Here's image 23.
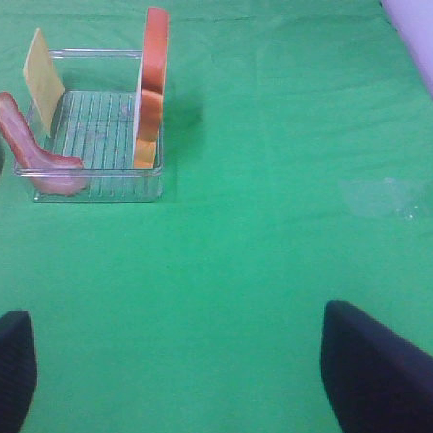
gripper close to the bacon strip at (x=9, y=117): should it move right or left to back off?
Right.
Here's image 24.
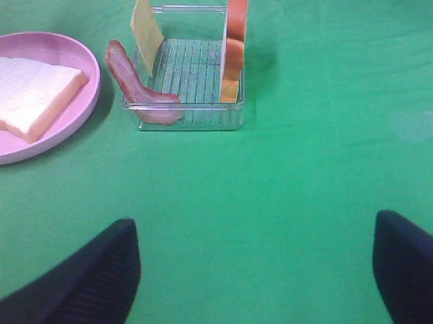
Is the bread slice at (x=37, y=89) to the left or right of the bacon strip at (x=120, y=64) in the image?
Left.
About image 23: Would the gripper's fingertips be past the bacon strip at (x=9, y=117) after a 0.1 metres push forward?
No.
